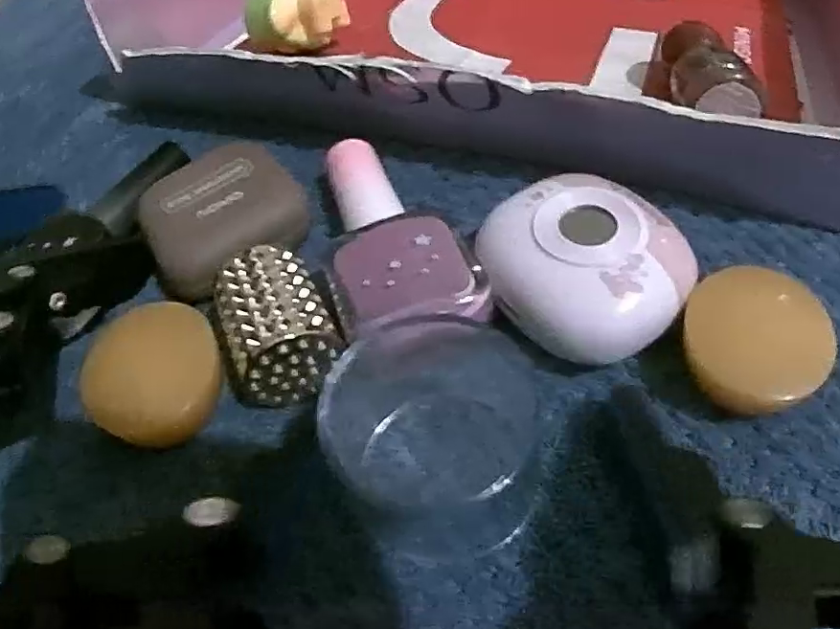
Input: With y measured upward from the image's bottom edge, which of the green toy or the lilac compact comes first when sorting by y ascending?
Output: The lilac compact
Input: If they were exactly equal in size, which would fill less of the frame: the pink polish bottle at <393, 258> or the green toy?
Output: The green toy
Input: A gripper sweeps horizontally across the image from the right edge to the left edge. Which does it pass first, the green toy or the lilac compact?
Output: The lilac compact
Input: Someone behind the camera is looking at the green toy. Which way should they turn their head to see the lilac compact, left or right?
Output: Right
Input: If a function returns true when its first argument is nearer the camera, does `check(the reddish jar, the gold studded cylinder at <278, 325>)` return true?
Output: No
Input: Would the green toy take up less of the picture if it were relocated to the gold studded cylinder at <278, 325>'s position?
Output: No
